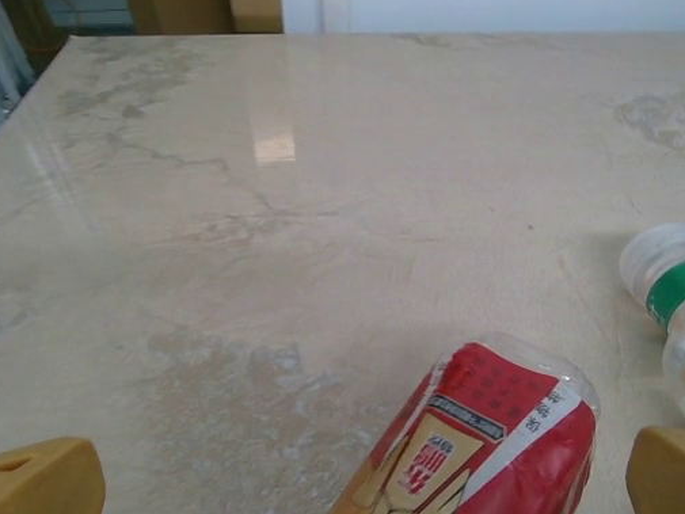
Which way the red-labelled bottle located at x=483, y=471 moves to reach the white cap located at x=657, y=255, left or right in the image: right.
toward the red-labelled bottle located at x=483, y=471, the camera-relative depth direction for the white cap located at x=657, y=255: closer
